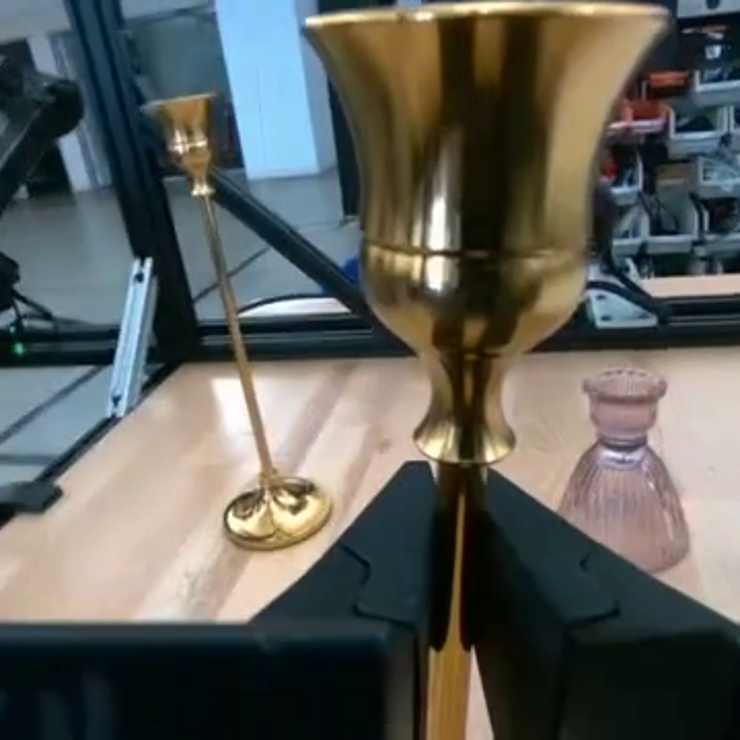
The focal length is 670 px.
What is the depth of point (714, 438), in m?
0.421
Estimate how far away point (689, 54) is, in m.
1.798
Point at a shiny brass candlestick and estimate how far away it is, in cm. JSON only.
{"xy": [278, 512], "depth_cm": 39.0}
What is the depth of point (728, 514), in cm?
35.5
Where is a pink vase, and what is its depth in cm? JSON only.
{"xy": [621, 504], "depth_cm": 32.7}
